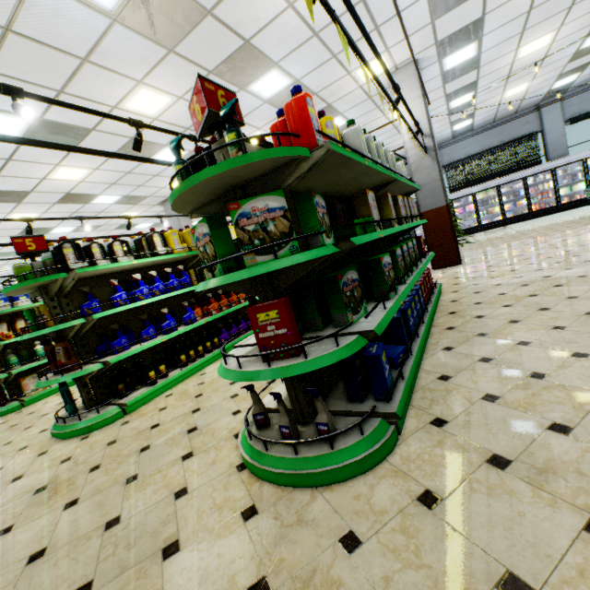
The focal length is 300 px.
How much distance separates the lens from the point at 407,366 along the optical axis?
2580 millimetres

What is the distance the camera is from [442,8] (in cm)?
551

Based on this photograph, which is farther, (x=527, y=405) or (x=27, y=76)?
(x=27, y=76)

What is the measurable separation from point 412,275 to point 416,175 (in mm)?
5208

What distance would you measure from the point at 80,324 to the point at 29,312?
2.33 feet

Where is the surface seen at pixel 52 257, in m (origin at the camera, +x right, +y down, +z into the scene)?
(-3.38, -0.52, 4.10)

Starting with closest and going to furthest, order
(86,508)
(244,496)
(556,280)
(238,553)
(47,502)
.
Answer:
(238,553)
(244,496)
(86,508)
(47,502)
(556,280)

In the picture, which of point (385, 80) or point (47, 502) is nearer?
point (47, 502)

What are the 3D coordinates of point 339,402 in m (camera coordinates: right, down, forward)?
(0.35, 0.84, 2.31)

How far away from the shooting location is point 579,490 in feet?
4.26

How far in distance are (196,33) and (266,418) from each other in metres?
5.57

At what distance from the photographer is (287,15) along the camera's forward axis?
15.2ft

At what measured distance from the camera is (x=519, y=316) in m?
3.32

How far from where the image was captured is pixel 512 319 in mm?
3303

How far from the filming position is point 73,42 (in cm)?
407

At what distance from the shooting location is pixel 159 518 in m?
1.85

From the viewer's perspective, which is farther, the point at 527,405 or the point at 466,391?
the point at 466,391

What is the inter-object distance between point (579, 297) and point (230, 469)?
411cm

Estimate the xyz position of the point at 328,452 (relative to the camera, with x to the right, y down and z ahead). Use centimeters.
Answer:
(20, 95, 178)

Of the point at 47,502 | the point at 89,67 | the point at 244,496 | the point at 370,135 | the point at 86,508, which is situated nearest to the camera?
the point at 244,496

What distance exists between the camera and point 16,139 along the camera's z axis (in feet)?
8.12

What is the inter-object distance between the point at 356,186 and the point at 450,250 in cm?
547

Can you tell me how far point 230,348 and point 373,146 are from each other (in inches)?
158
